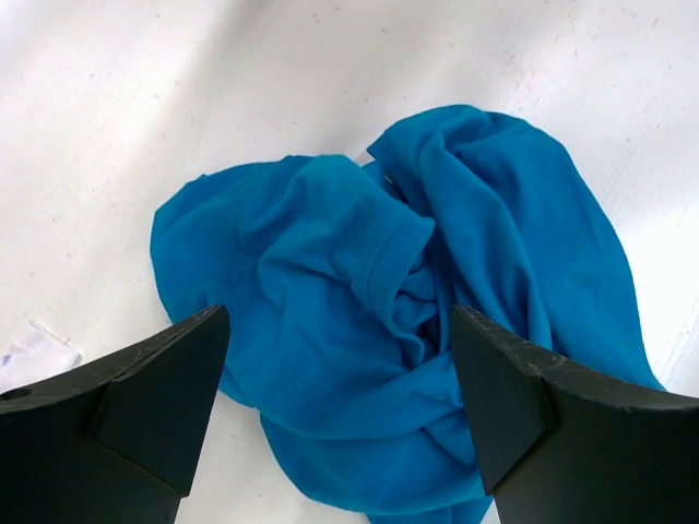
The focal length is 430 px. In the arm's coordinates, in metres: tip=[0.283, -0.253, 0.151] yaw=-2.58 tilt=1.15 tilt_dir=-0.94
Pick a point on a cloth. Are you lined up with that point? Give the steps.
Cloth: at (339, 262)
Spot straight below the gripper: (363, 334)
Gap right in the picture ≈ -0.010 m
Gap up in the picture ≈ 0.035 m
Picture right, in the arm's axes = (cos(yaw), sin(yaw)) = (cos(-2.58), sin(-2.58)) = (-0.846, -0.533)
Picture up, in the arm's axes = (-sin(yaw), cos(yaw)) = (0.533, -0.846)
Move = gap right × picture right + gap up × picture up = -0.010 × (-0.846, -0.533) + 0.035 × (0.533, -0.846) = (0.027, -0.024) m
Goal = tip + move = (0.283, -0.253) + (0.027, -0.024) = (0.310, -0.277) m
Distance to move = √(0.027² + (-0.024)²) = 0.036 m
Lined up (within 0.02 m)? 0.036 ≥ 0.02, so no
